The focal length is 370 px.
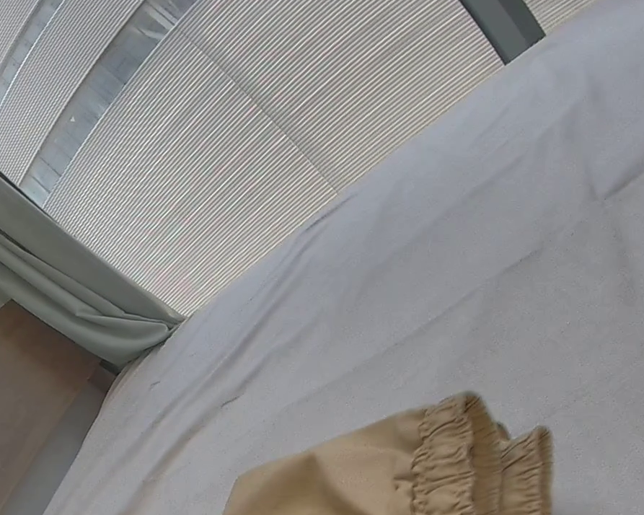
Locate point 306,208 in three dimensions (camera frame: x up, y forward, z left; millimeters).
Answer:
(140, 1120, 43)

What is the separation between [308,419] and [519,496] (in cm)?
23.4

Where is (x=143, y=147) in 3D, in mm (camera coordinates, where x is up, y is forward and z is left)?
(340, 1018, 490)

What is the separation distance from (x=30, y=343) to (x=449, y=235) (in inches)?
46.79

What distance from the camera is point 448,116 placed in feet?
2.832

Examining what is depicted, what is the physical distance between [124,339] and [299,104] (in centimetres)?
85.7

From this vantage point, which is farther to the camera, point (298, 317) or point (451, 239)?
point (298, 317)

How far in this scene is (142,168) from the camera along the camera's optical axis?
103.2 centimetres

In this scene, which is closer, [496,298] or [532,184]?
[496,298]

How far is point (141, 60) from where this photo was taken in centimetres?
96.2

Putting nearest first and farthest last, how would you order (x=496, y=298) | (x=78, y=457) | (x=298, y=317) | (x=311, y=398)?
(x=496, y=298) < (x=311, y=398) < (x=298, y=317) < (x=78, y=457)

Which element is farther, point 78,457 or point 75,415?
point 75,415

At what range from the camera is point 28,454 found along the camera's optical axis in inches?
27.12

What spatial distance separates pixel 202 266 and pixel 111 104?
0.560m

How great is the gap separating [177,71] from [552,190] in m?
0.962

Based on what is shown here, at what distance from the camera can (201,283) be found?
114.1cm

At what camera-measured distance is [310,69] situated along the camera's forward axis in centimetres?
101.6

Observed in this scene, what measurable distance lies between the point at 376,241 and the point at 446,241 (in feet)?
0.503

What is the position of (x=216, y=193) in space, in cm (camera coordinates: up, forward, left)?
(19.2, 107.8, 29.5)

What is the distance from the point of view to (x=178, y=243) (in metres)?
1.099

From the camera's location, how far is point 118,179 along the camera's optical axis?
103.1cm

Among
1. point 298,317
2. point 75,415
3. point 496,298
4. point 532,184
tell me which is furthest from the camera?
point 75,415

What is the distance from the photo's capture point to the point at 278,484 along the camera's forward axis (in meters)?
0.217
